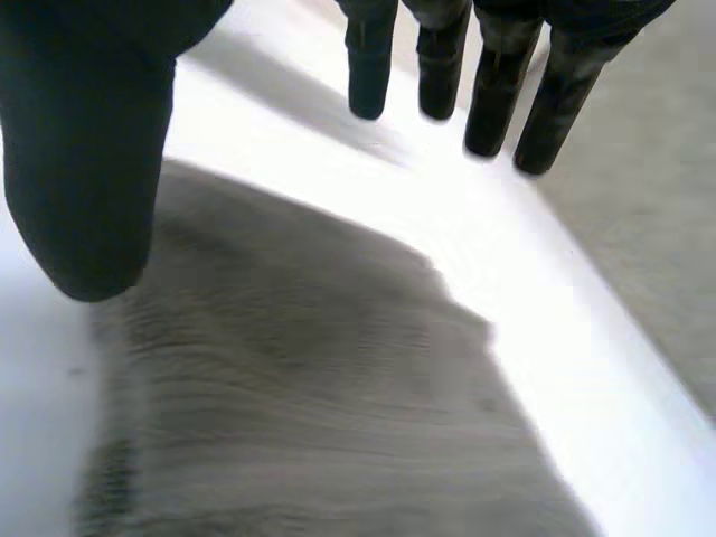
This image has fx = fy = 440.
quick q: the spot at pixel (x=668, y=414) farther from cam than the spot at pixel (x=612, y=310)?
No
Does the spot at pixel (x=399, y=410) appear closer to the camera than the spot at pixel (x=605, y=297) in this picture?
Yes
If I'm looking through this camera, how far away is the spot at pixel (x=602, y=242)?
Around 67.5 cm
